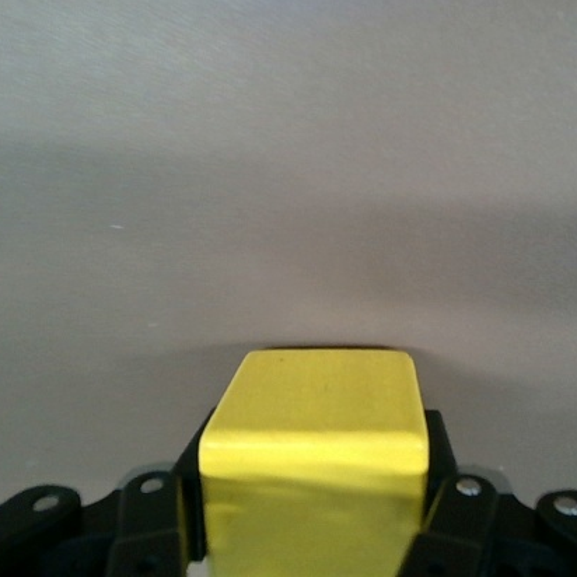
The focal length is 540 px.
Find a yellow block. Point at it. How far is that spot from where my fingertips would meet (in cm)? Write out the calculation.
Where the fingertips would meet: at (329, 440), depth ~ 16.4 cm
Yellow block: at (313, 444), depth ~ 11.6 cm
Forward = object depth - fingertip depth = 11.6 - 16.4 = -4.8 cm
Right of the fingertips ~ 0.0 cm
Down from the fingertips ~ -1.6 cm
Straight-line distance = sqrt(forward**2 + right**2 + down**2) = sqrt((-4.8)**2 + 0.0**2 + (-1.6)**2) = 5.1 cm
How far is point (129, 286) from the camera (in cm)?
16.5
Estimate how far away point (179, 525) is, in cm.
10.0
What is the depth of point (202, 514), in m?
0.122
